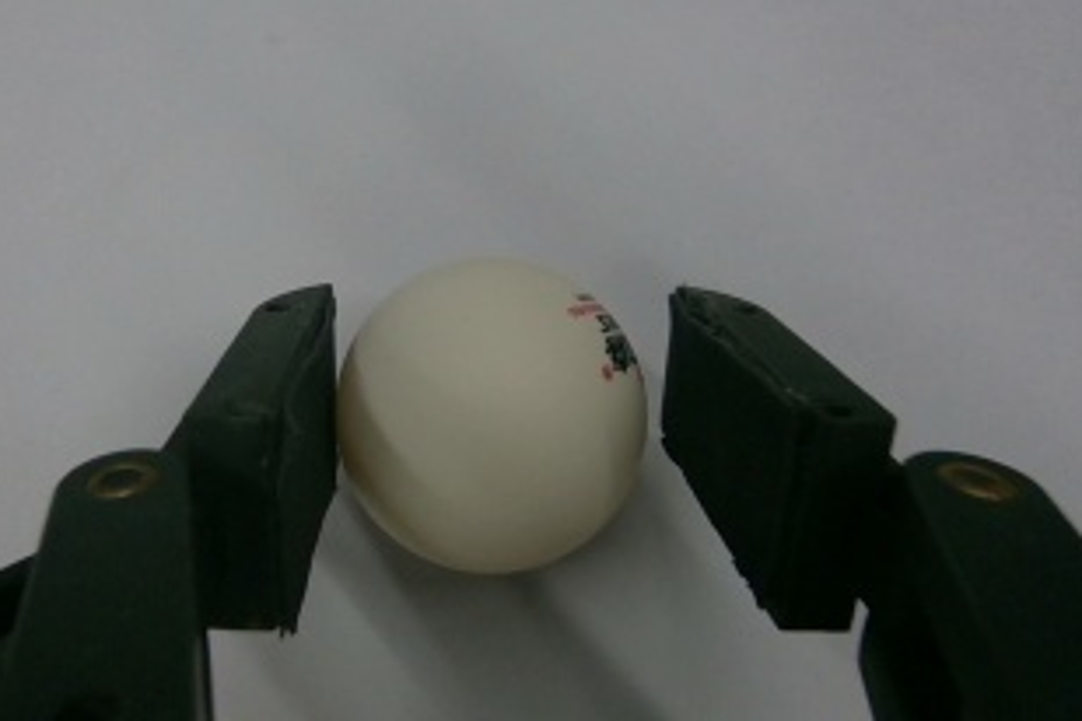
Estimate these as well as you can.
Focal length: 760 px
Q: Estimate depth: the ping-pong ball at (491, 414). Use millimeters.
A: Roughly 79 millimeters.
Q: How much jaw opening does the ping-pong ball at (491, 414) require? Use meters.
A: I'd put it at 0.034 meters.
